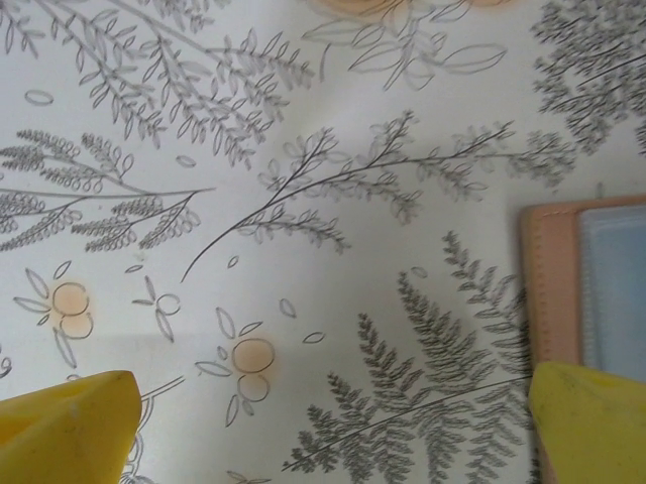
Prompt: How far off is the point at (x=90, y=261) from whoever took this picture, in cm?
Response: Maybe 11.9 cm.

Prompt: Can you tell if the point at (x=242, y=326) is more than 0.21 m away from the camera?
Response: no

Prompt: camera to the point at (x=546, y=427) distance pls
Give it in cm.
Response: Around 8.8 cm.

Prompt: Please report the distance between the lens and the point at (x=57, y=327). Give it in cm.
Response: About 11.9 cm.

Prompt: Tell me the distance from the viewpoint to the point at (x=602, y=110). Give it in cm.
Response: Somewhere near 12.7 cm.

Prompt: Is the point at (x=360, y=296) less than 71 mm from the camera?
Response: no

